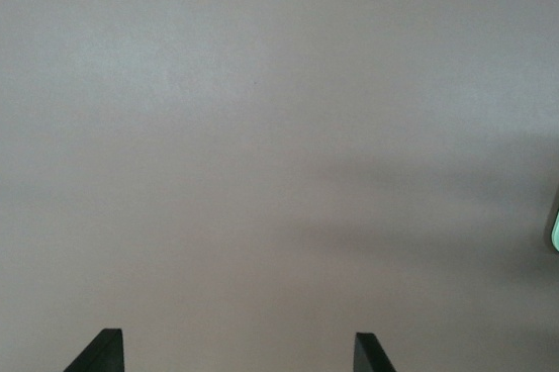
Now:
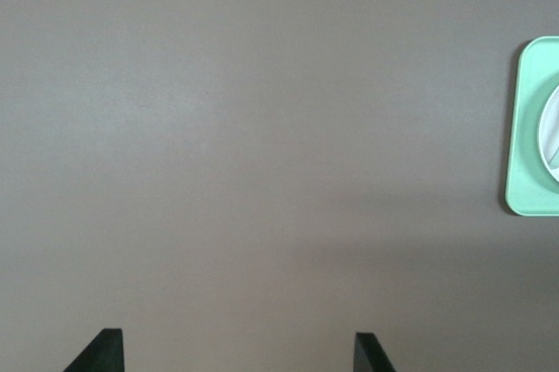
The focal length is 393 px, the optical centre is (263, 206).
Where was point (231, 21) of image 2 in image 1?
[293, 9]
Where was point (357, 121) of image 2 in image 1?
[410, 135]
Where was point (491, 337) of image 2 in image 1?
[508, 370]
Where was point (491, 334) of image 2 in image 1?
[508, 367]
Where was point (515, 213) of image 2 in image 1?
[558, 252]
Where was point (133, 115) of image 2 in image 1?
[175, 97]
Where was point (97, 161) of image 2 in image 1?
[131, 140]
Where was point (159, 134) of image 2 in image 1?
[199, 121]
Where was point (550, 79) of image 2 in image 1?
out of view
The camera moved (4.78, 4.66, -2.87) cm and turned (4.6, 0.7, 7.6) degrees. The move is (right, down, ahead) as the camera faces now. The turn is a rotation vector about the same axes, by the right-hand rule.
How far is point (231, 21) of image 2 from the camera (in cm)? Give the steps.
Same point in image 1: (293, 9)
Lens distortion: small
Corrected for the turn = (293, 9) rotated by (-4.6, -0.7, -7.6) degrees = (264, 45)
Disparity in x = 264 - 231 = 33 px
Pixels from centre = 264 - 263 = 1 px
Depth = (focal length × move right - pixels from centre × move ahead) / disparity = (393 × 4.78 - 1 × (-2.87)) / 33 = (1878.54 - (-2.87)) / 33 = 1881.41 / 33 = 57.0 cm
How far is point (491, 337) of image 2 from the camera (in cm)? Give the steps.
Same point in image 1: (508, 370)
Lens distortion: small
Corrected for the turn = (508, 370) rotated by (-4.6, -0.7, -7.6) degrees = (532, 372)
Disparity in x = 532 - 491 = 41 px
Pixels from centre = 532 - 263 = 269 px
Depth = (focal length × move right - pixels from centre × move ahead) / disparity = (393 × 4.78 - 269 × (-2.87)) / 41 = (1878.54 - (-772.03)) / 41 = 2650.57 / 41 = 64.6 cm
